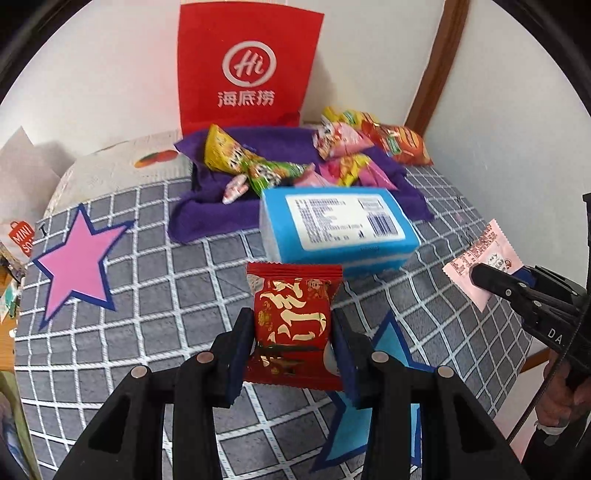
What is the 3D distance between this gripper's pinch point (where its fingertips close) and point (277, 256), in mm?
65

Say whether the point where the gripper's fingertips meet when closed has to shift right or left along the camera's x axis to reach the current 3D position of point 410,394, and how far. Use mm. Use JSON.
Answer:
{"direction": "right", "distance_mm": 38}

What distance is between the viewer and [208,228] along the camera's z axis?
0.230 m

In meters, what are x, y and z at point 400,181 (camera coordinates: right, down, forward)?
(0.182, -0.125, 0.334)

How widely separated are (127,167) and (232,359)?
390mm

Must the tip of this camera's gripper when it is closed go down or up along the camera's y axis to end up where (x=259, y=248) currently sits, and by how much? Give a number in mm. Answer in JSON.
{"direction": "up", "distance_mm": 43}

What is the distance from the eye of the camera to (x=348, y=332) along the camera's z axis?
95mm

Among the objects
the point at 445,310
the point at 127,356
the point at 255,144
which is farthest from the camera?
the point at 255,144

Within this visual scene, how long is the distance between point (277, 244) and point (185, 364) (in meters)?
0.125

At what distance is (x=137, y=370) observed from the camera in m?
0.062

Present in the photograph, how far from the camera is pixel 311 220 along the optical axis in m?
0.197

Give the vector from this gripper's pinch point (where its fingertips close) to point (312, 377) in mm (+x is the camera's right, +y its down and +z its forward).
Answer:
(11, 27, -26)

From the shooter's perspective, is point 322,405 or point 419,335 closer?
point 322,405

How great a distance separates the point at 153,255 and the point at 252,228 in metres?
0.116

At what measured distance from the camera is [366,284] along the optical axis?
0.769 ft

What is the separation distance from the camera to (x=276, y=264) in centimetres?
12.9

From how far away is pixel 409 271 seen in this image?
10.11 inches

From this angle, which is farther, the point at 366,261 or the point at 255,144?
the point at 255,144

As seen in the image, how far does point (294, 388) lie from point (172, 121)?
51.7cm

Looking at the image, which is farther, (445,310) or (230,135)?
(230,135)

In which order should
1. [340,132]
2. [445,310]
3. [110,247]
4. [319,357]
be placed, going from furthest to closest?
[340,132]
[445,310]
[110,247]
[319,357]

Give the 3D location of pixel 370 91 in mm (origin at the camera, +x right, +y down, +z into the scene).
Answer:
(221, -459, 480)

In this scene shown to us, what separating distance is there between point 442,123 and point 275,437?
0.843 m

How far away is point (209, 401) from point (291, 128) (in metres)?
0.415

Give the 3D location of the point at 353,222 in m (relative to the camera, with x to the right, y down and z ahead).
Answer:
(0.058, -0.032, 0.206)

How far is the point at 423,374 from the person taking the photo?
0.222 ft

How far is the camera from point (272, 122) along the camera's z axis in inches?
14.29
